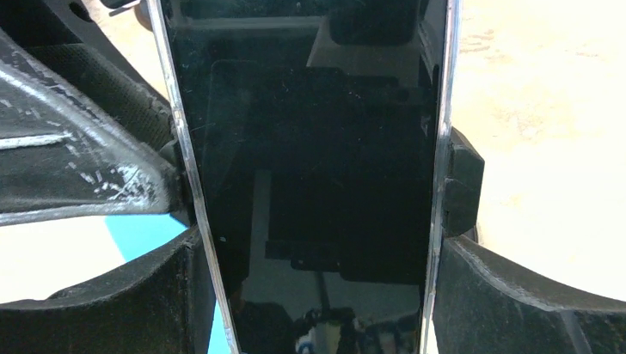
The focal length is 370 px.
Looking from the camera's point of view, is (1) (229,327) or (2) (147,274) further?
(1) (229,327)

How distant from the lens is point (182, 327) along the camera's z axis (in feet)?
0.34

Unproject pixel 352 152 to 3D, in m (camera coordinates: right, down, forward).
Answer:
(0.011, -0.007, 0.104)

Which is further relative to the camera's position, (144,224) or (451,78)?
(144,224)

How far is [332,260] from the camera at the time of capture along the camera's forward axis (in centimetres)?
11.7

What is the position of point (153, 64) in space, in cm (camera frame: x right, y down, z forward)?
(-18.7, -13.2, 44.8)

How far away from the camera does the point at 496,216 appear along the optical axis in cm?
28.9

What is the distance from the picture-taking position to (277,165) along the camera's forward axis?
10.8 cm

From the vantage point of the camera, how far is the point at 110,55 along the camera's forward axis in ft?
0.45

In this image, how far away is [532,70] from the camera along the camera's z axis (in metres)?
0.30

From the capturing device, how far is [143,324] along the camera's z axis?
82 millimetres

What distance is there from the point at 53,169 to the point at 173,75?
47 mm

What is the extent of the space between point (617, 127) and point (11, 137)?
356 mm

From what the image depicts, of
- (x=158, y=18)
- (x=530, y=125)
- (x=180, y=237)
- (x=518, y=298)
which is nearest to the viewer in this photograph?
(x=518, y=298)

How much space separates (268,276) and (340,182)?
0.132 feet

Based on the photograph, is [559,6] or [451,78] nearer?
[451,78]

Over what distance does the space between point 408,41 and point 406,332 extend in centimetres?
9.2

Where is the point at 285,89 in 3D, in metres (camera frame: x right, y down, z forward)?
(-0.007, -0.023, 0.100)

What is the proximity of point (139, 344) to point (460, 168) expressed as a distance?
93 millimetres

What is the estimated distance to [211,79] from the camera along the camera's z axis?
0.10 m

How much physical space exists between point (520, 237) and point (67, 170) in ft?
0.95

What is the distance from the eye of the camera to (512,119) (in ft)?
0.98

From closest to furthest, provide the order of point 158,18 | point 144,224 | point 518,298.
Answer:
point 518,298 → point 158,18 → point 144,224
